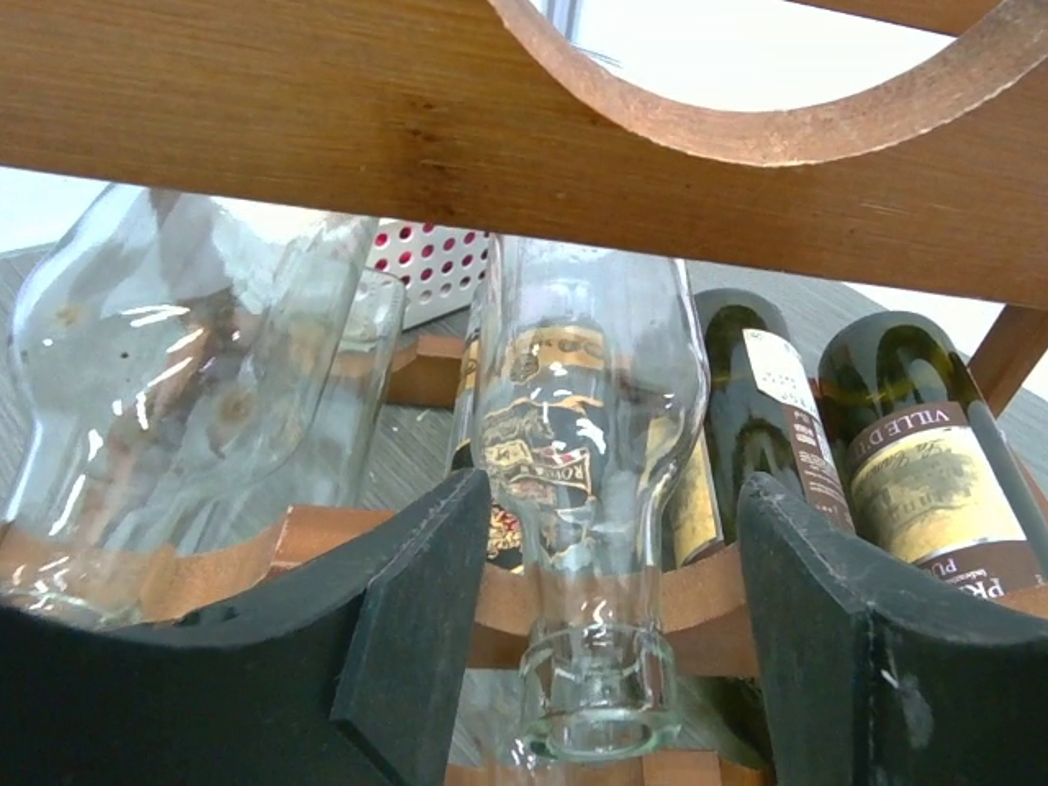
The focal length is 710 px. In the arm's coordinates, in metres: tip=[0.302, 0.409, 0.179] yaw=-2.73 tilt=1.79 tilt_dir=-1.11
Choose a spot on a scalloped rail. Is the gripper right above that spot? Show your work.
Scalloped rail: pixel (1009, 180)
Where the gripper would land: (606, 491)
Error right in the image ≈ 0.036 m
Error up in the image ≈ -0.020 m, ignoring height (the point only appears above the landing spot because of the viewpoint)
Image right, in the arm's axes = (cos(yaw), sin(yaw)) = (cos(-2.73), sin(-2.73)) = (-0.916, -0.400)
Image up, in the arm's axes = (-sin(yaw), cos(yaw)) = (0.400, -0.916)
Move = error right · image right + error up · image up = 0.036 · (-0.916, -0.400) + (-0.020) · (0.400, -0.916) = (-0.041, 0.004) m
New position = tip + move = (0.302, 0.409) + (-0.041, 0.004) = (0.261, 0.413) m
Distance to move = √((-0.041)² + 0.004²) = 0.041 m
Lined up (within 0.02 m)? 0.041 ≥ 0.02, so no
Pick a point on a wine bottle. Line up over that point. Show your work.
Wine bottle: pixel (945, 508)
Where the gripper would land: (606, 491)
Error right in the image ≈ 0.156 m
Error up in the image ≈ 0.099 m, ignoring height (the point only appears below the landing spot because of the viewpoint)
Image right, in the arm's axes = (cos(yaw), sin(yaw)) = (cos(-2.73), sin(-2.73)) = (-0.916, -0.400)
Image up, in the arm's axes = (-sin(yaw), cos(yaw)) = (0.400, -0.916)
Move = error right · image right + error up · image up = 0.156 · (-0.916, -0.400) + 0.099 · (0.400, -0.916) = (-0.103, -0.153) m
New position = tip + move = (0.302, 0.409) + (-0.103, -0.153) = (0.199, 0.256) m
Distance to move = √((-0.103)² + (-0.153)²) = 0.184 m
Lined up already (within 0.02 m)? 0.184 ≥ 0.02, so no
